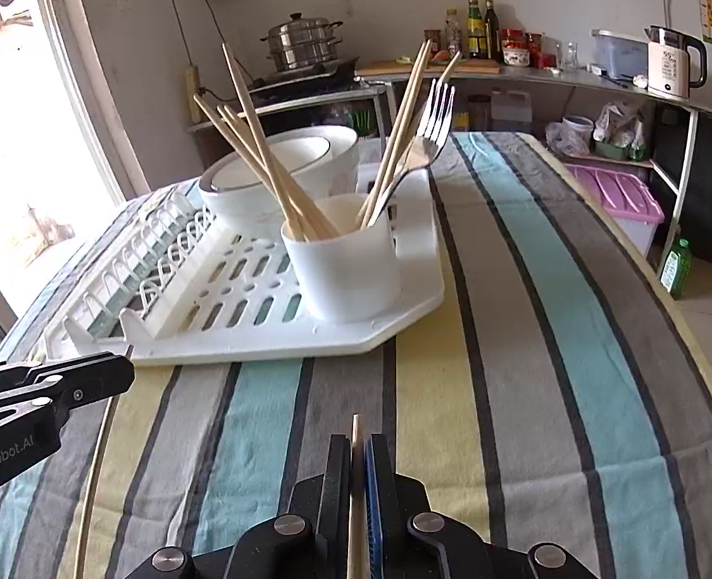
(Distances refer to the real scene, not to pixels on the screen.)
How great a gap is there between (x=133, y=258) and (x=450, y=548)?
0.441 meters

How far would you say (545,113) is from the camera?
1.329m

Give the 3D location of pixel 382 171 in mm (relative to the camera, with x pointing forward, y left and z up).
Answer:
(235, -16, 74)

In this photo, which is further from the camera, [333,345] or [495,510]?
[333,345]

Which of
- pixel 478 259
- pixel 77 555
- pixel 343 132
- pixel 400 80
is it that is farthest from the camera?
pixel 400 80

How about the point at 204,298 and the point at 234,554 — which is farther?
the point at 204,298

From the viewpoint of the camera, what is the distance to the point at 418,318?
25.8 centimetres

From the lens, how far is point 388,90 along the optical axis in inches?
43.67

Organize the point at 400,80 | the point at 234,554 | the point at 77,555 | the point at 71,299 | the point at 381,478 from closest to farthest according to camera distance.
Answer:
the point at 234,554 → the point at 381,478 → the point at 77,555 → the point at 71,299 → the point at 400,80

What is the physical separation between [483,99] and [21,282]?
3641 mm

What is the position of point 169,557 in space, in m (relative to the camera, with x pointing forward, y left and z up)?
(0.057, 0.037, -0.051)

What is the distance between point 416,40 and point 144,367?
5.078ft

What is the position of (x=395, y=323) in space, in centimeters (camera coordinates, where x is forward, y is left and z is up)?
(22.9, -2.3, -2.0)

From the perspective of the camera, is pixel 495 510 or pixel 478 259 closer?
pixel 495 510

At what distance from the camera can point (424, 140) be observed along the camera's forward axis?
0.703ft

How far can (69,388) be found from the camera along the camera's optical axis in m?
0.124

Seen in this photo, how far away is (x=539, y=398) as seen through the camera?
0.193 metres

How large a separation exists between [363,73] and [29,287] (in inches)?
118.24

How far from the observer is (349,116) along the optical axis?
1225 millimetres

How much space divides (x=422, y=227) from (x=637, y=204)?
1.189 metres

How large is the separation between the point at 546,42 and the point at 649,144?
0.566 m

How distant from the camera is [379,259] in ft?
0.763

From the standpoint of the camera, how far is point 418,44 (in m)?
1.325
